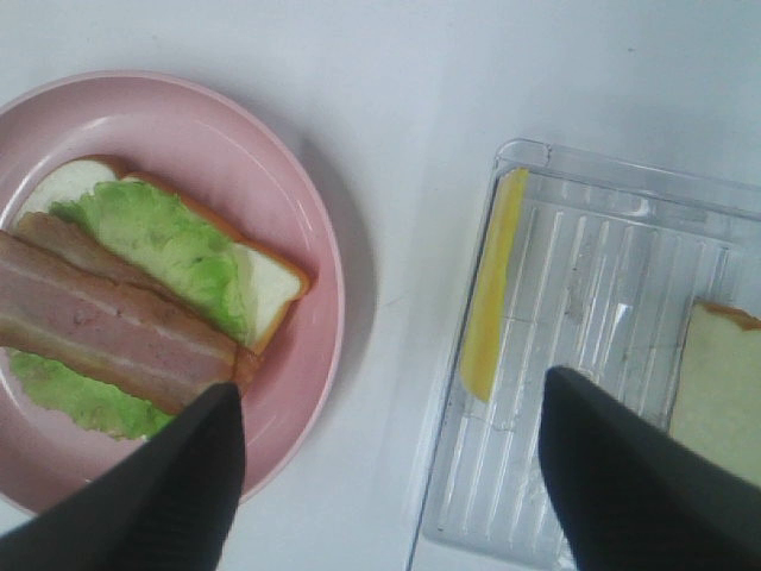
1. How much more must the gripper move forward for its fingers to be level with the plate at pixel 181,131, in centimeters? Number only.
18.6
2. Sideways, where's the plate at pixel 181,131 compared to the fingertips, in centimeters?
left by 9.0
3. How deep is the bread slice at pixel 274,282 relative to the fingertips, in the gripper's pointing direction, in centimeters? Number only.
14.4
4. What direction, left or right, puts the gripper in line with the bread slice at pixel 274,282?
left
